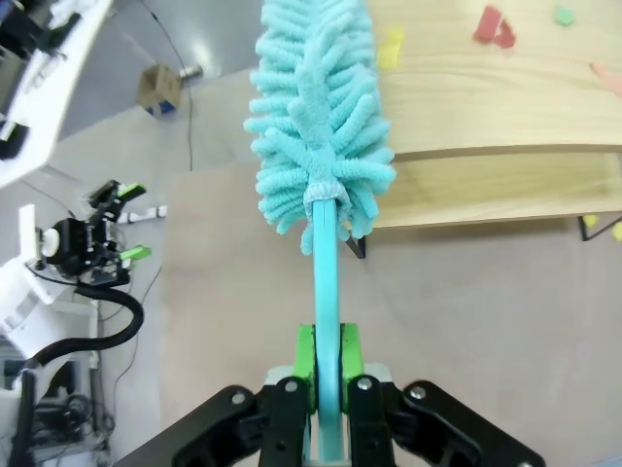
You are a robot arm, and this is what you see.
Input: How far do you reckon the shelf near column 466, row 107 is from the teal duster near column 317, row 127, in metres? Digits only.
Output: 0.151
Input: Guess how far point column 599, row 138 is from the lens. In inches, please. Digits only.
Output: 7.4
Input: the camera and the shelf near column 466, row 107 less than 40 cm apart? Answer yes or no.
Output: Yes
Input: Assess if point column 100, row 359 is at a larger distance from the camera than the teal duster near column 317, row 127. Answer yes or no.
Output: Yes
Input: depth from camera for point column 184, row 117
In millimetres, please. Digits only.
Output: 1941
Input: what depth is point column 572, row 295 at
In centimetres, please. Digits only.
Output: 44.9
